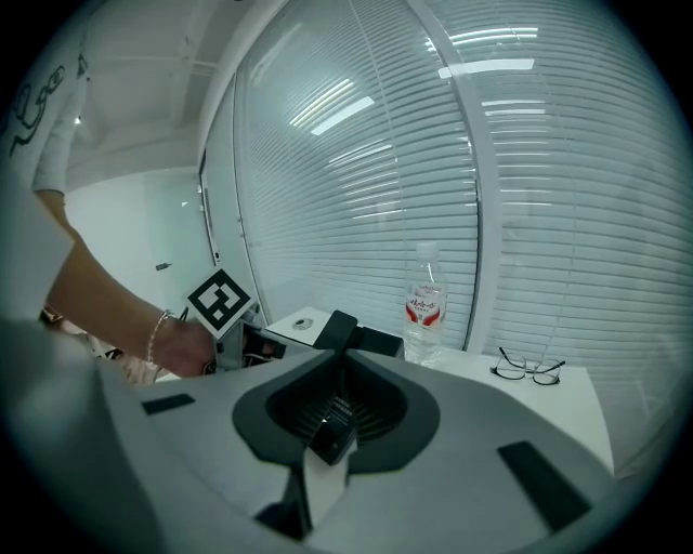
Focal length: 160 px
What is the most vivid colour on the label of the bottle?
The most vivid colour on the label is red.
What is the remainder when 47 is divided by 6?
5
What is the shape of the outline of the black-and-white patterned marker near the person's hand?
Square
In this picture, how far from the camera is the surface at (283, 157)? Give it in meters. Round it. Leave out the unit.
0.50
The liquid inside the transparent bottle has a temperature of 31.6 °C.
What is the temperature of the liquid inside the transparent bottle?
31.6 °C
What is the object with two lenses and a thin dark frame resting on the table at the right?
A pair of eyeglasses
Which of the red label at pixel (425, 298) and the surface at (447, 175) is at the front, depth-wise?
red label at pixel (425, 298)
